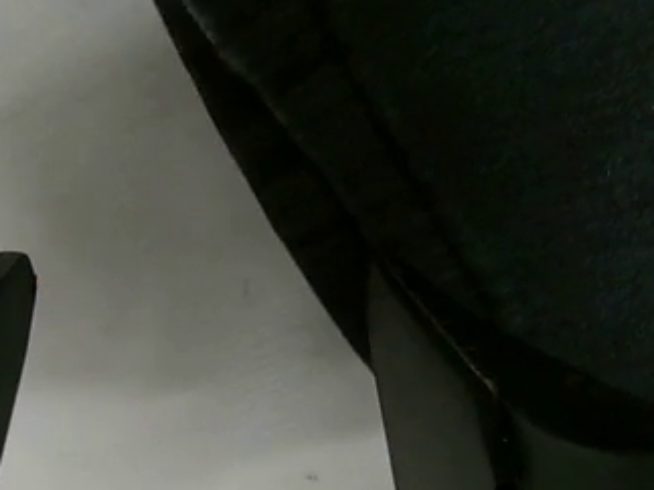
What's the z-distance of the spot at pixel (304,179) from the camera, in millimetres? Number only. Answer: 145
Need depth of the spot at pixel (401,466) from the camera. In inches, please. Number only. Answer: 5.0
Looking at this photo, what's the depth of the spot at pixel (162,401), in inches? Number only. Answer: 7.5
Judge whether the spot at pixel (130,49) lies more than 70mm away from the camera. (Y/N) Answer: Y
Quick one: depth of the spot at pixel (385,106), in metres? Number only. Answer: 0.134
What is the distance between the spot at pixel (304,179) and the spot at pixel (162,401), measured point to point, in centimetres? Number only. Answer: 7.7
